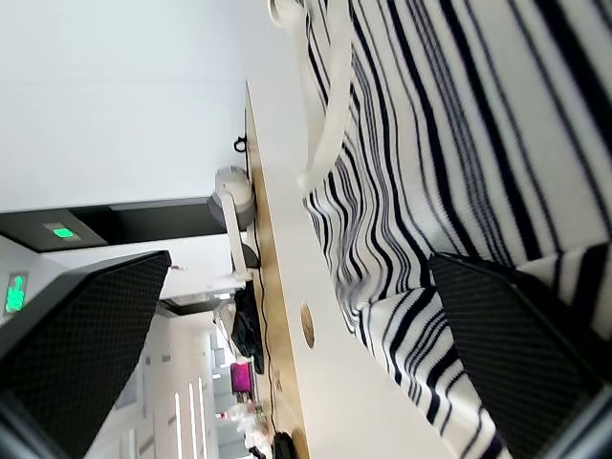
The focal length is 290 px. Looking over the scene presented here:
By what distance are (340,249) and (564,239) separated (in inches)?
4.67

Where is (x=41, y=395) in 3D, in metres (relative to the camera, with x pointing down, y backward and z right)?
(0.026, -0.050, -0.046)

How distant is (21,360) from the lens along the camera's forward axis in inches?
1.83

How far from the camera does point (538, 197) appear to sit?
0.073 meters

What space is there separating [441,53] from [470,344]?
9.3cm

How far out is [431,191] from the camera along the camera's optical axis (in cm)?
10.6

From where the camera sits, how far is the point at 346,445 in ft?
0.792

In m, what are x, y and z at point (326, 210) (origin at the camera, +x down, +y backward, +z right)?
(-0.023, -0.197, 0.014)

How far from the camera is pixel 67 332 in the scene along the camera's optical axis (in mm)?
55

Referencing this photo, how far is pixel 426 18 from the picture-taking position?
0.101 m

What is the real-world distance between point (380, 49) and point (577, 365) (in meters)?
0.132

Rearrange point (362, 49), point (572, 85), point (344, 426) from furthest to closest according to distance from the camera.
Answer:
point (344, 426) > point (362, 49) > point (572, 85)

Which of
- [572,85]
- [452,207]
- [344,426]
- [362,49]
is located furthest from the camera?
[344,426]

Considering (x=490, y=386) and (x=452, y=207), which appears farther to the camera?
(x=452, y=207)

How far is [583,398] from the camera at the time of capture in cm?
4.4

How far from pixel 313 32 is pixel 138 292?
198 mm

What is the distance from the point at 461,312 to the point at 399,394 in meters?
0.102

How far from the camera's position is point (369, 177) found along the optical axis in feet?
0.466

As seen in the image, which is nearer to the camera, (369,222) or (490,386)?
(490,386)

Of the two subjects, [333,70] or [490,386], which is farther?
[333,70]

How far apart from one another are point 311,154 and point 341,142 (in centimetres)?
4.2

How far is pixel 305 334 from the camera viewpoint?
329 mm

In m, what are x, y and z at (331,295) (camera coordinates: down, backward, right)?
(0.041, -0.234, 0.020)
